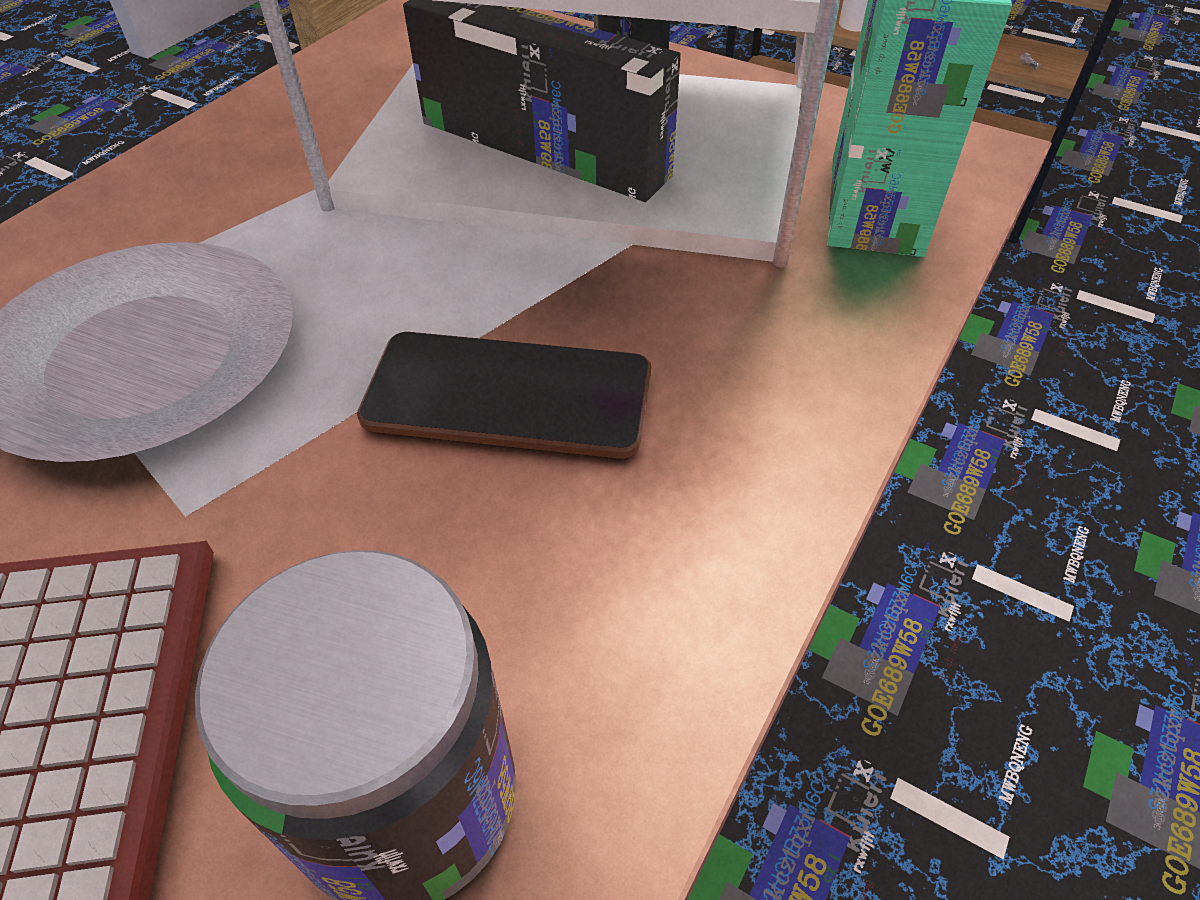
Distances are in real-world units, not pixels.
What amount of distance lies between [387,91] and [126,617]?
1.594 feet

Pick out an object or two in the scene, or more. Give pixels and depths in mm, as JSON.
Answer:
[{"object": "box", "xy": [548, 91], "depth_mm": 551}, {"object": "plate", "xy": [136, 349], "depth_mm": 497}]

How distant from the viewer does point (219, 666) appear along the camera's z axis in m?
0.249

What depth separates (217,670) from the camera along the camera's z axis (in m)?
0.248

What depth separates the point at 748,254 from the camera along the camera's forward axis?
1.810ft

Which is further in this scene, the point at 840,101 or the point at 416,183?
the point at 840,101

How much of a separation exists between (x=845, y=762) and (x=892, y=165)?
0.798 metres

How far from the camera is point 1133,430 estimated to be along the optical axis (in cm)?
141.4

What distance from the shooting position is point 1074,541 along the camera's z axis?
127.6 cm

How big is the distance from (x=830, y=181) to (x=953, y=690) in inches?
30.79

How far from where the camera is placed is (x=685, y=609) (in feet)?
1.284

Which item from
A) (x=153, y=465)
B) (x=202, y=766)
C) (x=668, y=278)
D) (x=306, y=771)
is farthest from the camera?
(x=668, y=278)

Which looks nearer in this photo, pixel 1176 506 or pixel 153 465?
pixel 153 465

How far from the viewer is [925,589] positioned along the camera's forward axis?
1225 millimetres

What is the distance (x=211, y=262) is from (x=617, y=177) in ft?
0.860

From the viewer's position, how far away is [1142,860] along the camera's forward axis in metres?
0.993

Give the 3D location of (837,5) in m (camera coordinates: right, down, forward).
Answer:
(0.117, -0.220, 0.426)

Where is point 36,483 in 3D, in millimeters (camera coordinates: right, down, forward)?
(-288, 17, 441)
